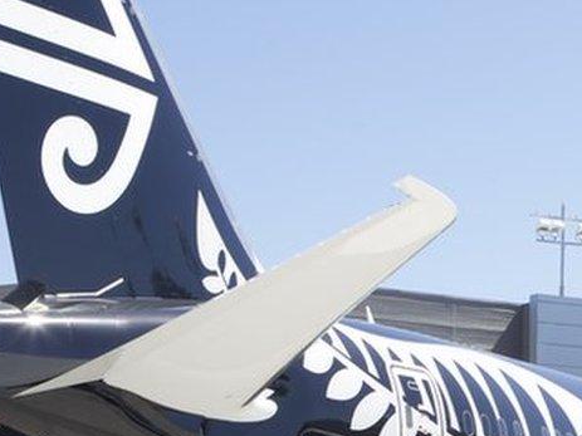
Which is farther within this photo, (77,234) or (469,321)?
(469,321)

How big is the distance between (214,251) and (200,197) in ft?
1.25

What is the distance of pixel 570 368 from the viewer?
39633 mm

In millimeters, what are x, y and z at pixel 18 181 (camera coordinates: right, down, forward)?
(-1653, -221, 9804)

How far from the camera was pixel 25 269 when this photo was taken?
973cm

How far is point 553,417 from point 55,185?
17.3 feet

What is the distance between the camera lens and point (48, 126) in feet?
32.5

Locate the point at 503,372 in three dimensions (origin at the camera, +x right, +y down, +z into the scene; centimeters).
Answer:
(178, 130, 1322)

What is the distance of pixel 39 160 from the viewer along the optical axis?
9881 mm

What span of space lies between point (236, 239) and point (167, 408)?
7.51ft

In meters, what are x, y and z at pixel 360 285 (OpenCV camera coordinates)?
(0.33, 0.33, 7.68)

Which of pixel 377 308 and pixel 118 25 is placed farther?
pixel 377 308

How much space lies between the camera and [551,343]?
39.4m

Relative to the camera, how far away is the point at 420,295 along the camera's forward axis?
36.3m

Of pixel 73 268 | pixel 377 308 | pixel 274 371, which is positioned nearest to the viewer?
pixel 274 371

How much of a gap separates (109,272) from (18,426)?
148 cm

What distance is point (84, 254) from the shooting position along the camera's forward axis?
999 centimetres

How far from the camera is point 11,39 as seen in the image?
387 inches

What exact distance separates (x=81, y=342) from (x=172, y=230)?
5.42 feet

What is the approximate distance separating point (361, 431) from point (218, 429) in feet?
4.75

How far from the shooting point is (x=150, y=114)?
1058 centimetres

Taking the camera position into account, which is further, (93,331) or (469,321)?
(469,321)

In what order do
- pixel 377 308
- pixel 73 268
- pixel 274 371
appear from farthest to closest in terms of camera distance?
pixel 377 308, pixel 73 268, pixel 274 371
